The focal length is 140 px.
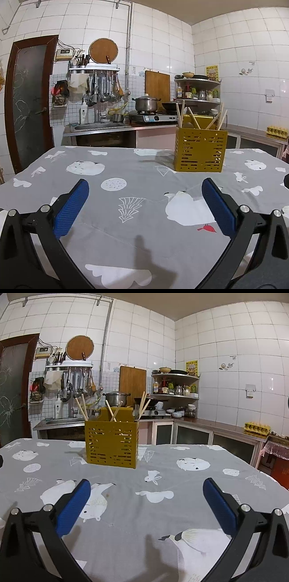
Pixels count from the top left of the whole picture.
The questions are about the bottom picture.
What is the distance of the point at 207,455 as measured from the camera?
1.620 feet

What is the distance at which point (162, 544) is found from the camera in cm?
14.9

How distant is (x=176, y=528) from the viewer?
0.179 meters

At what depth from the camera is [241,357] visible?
1.236 metres

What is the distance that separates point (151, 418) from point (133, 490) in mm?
1297

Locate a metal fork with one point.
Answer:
(137, 410)

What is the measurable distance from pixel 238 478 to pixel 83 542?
0.401 metres

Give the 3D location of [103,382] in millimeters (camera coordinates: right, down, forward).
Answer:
(-541, -727, 1639)

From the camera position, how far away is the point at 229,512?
6.1 cm

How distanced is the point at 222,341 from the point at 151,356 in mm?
1158

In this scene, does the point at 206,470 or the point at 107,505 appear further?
the point at 206,470

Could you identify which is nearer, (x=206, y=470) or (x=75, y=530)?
(x=75, y=530)

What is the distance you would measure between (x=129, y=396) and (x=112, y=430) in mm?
1599

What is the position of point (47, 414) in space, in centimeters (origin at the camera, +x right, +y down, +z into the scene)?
(-116.3, -28.5, 133.6)

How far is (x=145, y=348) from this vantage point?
185.3 centimetres

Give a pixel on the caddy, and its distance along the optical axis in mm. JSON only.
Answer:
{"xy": [112, 443], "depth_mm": 373}

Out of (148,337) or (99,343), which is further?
(148,337)

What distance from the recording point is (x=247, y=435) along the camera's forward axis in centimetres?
95.0

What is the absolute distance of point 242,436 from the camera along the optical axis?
98.1 cm
